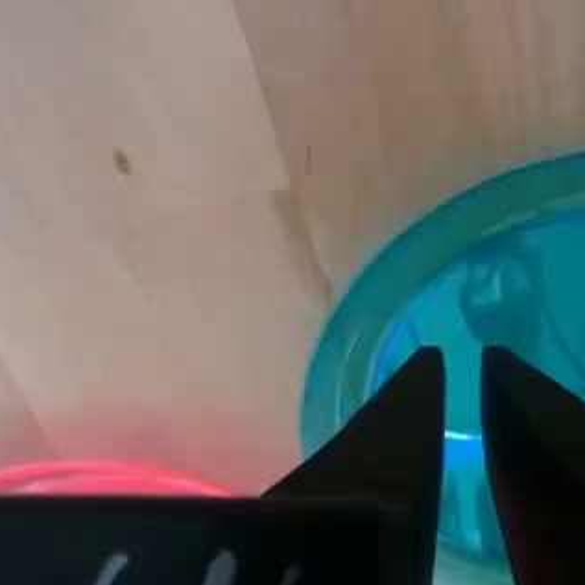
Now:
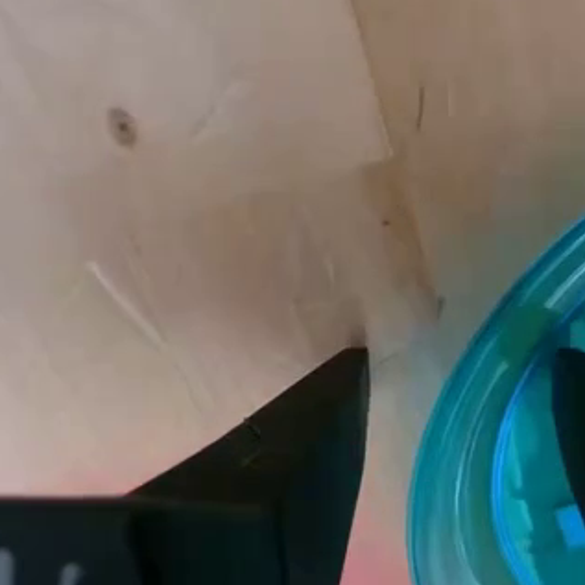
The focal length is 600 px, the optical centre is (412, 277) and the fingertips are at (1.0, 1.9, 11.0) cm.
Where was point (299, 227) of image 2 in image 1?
[231, 230]
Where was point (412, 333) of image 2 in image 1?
[309, 303]
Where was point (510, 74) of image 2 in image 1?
[365, 137]
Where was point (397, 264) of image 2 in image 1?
[298, 258]
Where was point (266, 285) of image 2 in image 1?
[210, 267]
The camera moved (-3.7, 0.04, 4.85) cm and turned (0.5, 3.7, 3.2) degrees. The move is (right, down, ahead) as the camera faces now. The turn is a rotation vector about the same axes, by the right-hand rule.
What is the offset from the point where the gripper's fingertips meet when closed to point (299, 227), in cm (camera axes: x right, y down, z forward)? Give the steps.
In image 1: (231, 230)
Lens distortion: small
Corrected for the turn = (231, 230) rotated by (-0.5, -3.7, -3.2) degrees = (186, 246)
Shift in x = 186 - 299 = -113 px
Pixels from centre = 186 - 412 = -226 px
Depth = (focal length * move right - pixels from centre * move ahead) / shift = (600 * (-3.7) - (-226) * 4.85) / (-113) = (-2220 - (-1096.1)) / (-113) = -1123.9 / (-113) = 9.9 cm
Right of the camera = (x - centre x) * depth / focal length = (299 - 412) * 9.9 / 600 = -1.9 cm
Down from the camera = (y - centre y) * depth / focal length = (227 - 277) * 9.9 / 600 = -0.8 cm
From the fingertips = (right, down, depth) - fingertips = (-1.9, -0.8, 9.9) - (1.0, 1.9, 11.0) = (-2.9, -2.7, -1.1) cm
Between the fingers? no
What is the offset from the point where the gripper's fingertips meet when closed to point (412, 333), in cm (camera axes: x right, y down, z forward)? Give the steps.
In image 1: (309, 303)
Lens distortion: small
Corrected for the turn = (309, 303) rotated by (-0.5, -3.7, -3.2) degrees = (270, 316)
Shift in x = 270 - 412 = -142 px
Pixels from centre = 270 - 412 = -142 px
Depth = (focal length * move right - pixels from centre * move ahead) / shift = (600 * (-3.7) - (-142) * 4.85) / (-142) = (-2220 - (-688.7)) / (-142) = -1531.3 / (-142) = 10.8 cm
Right of the camera = (x - centre x) * depth / focal length = (412 - 412) * 10.8 / 600 = 0.0 cm
Down from the camera = (y - centre y) * depth / focal length = (333 - 277) * 10.8 / 600 = 1.0 cm
From the fingertips = (right, down, depth) - fingertips = (0.0, 1.0, 10.8) - (1.0, 1.9, 11.0) = (-1.0, -0.9, -0.2) cm
Between the fingers? yes
